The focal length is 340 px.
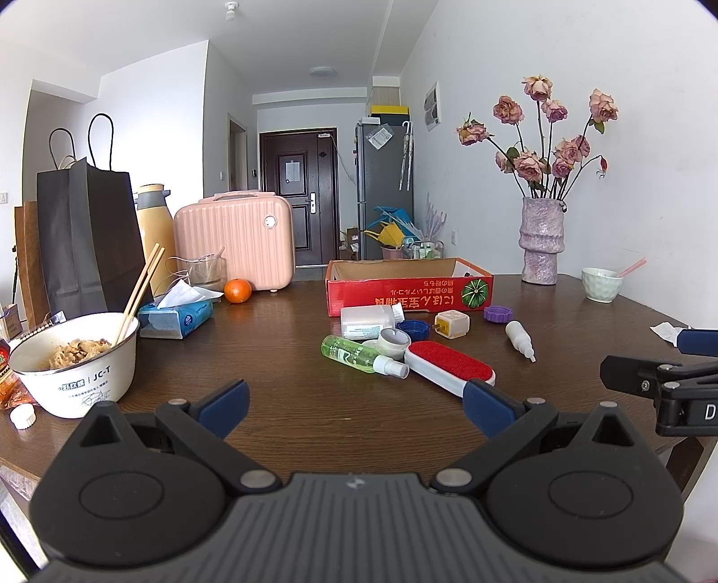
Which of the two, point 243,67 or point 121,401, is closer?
point 121,401

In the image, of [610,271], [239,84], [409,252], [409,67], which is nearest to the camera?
[610,271]

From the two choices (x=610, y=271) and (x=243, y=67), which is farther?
(x=243, y=67)

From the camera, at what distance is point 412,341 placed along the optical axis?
19.82 inches

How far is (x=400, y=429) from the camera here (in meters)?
0.309

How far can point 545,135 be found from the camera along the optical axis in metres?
0.982

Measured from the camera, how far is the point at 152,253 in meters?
0.434

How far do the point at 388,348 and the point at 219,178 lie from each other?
3330mm

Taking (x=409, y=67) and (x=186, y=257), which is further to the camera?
(x=409, y=67)

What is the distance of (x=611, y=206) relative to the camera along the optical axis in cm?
72.6

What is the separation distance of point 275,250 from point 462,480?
2.540 feet

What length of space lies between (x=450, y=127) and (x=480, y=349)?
79.87 inches

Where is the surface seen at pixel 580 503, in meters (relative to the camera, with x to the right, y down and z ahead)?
(0.041, 0.038, 0.043)

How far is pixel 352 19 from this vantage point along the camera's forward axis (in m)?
2.205

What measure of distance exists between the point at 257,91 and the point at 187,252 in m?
4.433

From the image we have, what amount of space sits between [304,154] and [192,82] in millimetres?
2436

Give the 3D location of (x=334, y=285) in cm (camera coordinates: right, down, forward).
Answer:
(-4.2, -2.4, 61.3)

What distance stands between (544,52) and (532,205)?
70.3 centimetres

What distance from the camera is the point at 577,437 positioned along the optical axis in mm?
67

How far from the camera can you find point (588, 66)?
2.129 feet

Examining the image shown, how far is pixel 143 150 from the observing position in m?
2.490

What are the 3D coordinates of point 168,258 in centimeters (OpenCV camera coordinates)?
(-48.6, -10.5, 76.3)

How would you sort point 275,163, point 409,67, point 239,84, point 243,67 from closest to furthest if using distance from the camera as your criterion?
point 409,67 < point 243,67 < point 239,84 < point 275,163
